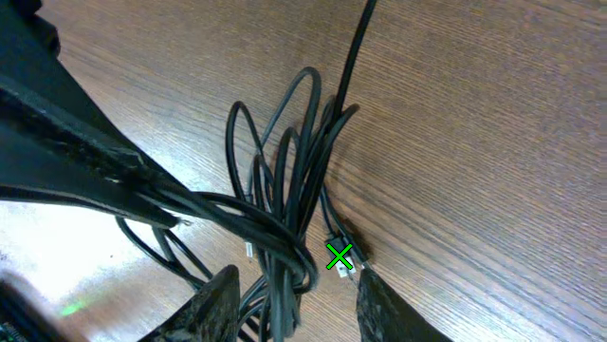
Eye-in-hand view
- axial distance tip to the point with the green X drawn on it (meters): 0.11
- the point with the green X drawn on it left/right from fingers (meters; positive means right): 0.03
